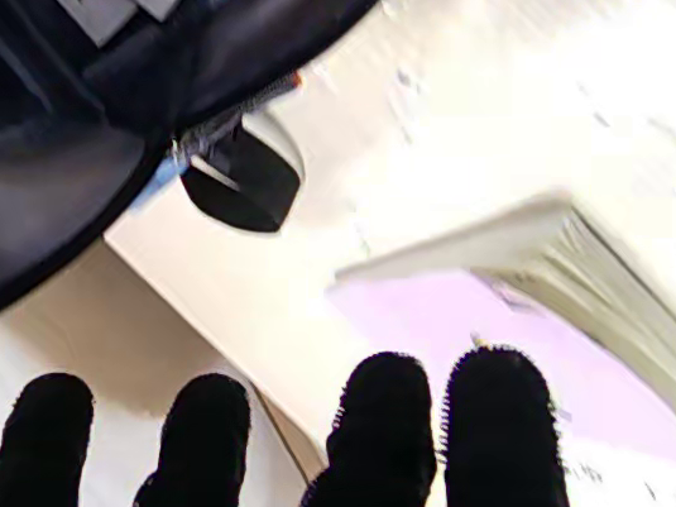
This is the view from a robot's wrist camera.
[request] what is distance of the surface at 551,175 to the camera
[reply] 28 centimeters
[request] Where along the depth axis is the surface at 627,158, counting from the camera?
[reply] 26 centimeters
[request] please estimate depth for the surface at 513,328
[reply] 34 centimeters
